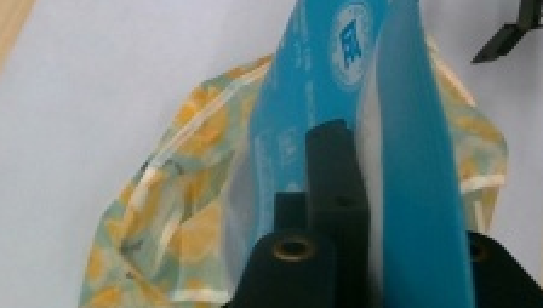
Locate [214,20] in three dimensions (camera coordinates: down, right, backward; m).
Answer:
(-0.127, -0.053, -0.496)

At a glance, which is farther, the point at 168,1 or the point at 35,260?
the point at 168,1

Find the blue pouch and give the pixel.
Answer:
(391, 83)

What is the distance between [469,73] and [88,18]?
0.362 m

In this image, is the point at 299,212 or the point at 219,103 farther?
the point at 219,103

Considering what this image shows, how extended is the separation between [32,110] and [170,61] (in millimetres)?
126

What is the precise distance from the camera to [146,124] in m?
0.463

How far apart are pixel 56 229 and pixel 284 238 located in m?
0.404

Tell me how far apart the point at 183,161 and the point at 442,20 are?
30.9 cm

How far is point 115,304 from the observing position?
0.404 metres

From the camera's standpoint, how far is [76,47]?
48.4cm

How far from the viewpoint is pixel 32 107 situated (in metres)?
0.466

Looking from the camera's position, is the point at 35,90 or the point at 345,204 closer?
the point at 345,204

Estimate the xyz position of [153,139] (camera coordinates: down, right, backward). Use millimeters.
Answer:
(-13, -101, -460)

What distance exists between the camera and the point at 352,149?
10.2cm

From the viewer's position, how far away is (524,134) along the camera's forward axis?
0.470 meters

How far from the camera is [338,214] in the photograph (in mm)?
81

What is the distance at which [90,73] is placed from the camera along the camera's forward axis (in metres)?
0.477
